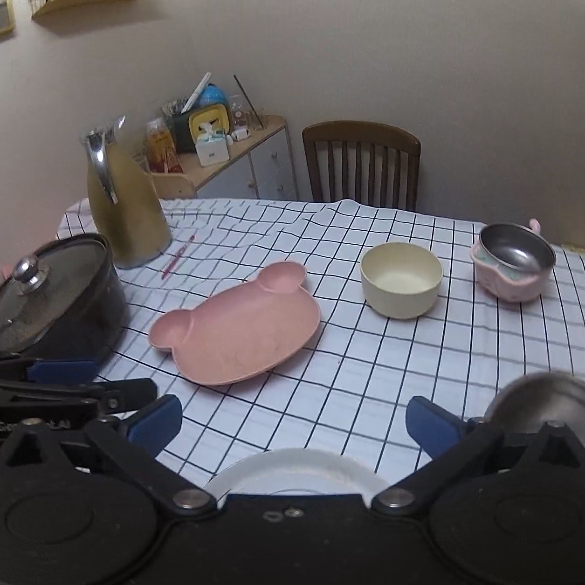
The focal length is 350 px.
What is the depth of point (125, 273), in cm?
62.4
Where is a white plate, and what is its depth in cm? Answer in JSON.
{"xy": [298, 471], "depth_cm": 30.9}
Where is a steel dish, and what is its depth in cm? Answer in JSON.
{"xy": [582, 420], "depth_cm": 26.7}
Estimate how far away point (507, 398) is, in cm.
28.7
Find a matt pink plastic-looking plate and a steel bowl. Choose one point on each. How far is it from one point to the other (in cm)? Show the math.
Matt pink plastic-looking plate: at (240, 324), depth ≈ 47.5 cm
Steel bowl: at (517, 254), depth ≈ 45.8 cm
Gap in the image plane ≈ 43.7 cm
Depth gap = 47.5 - 45.8 = 1.7 cm
Distance = √(gap in the image plane² + depth gap²) = √(43.7² + 1.7²) = 43.7 cm
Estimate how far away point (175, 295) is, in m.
0.539
